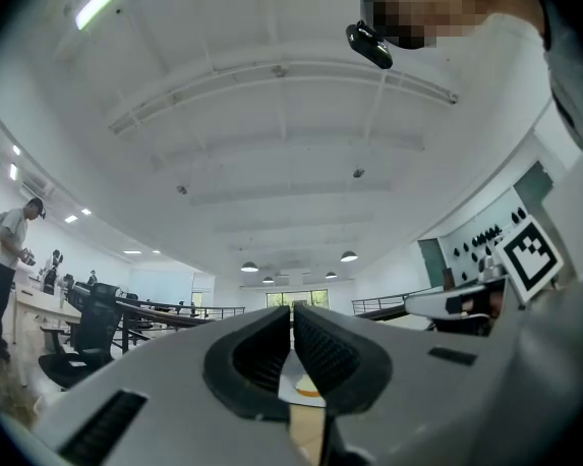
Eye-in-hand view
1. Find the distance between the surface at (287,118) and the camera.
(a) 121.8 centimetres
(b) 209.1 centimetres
b
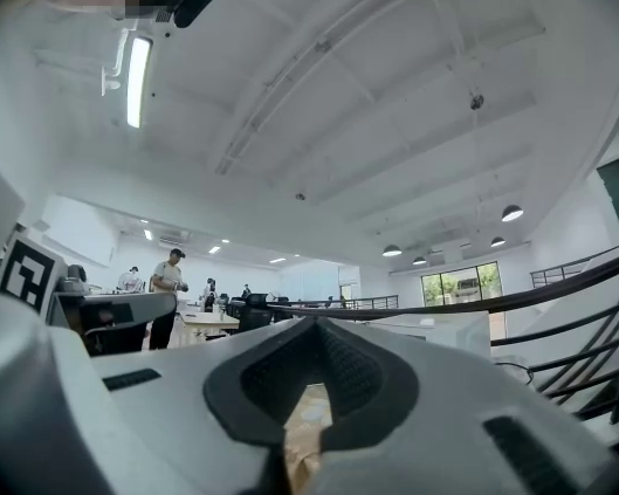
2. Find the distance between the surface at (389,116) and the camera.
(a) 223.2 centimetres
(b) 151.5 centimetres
a
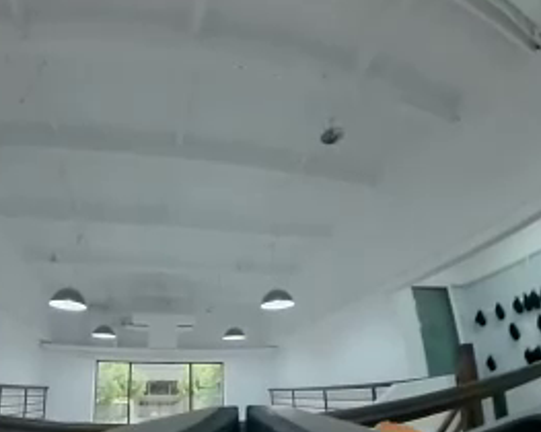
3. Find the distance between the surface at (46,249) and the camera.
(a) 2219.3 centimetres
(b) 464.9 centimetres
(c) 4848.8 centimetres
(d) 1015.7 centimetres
b
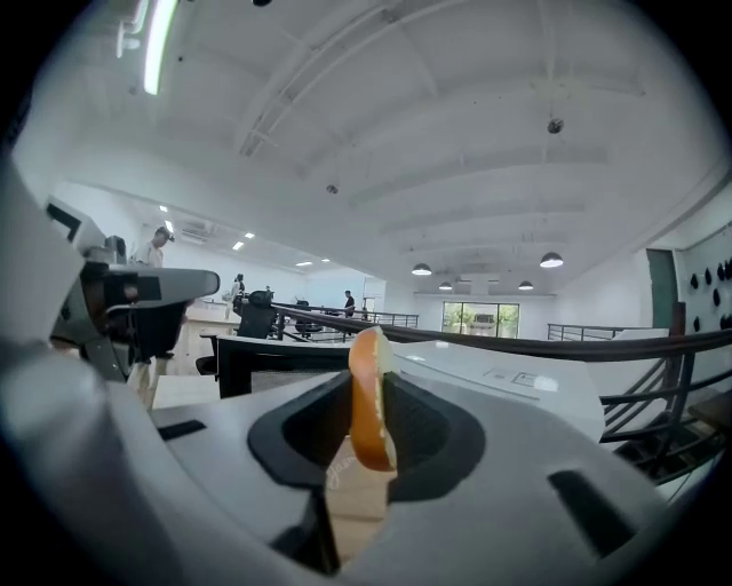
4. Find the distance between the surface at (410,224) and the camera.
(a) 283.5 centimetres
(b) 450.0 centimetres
b
